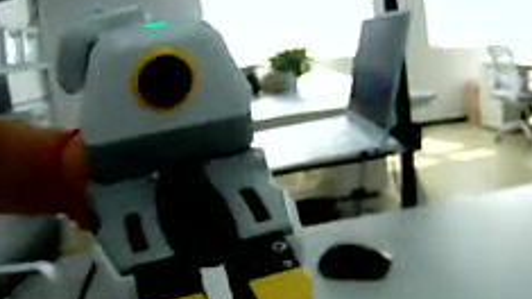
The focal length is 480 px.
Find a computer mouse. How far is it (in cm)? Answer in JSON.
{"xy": [349, 261], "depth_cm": 63.0}
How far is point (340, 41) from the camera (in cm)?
418.5
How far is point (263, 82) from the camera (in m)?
3.187
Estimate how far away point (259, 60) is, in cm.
419.7
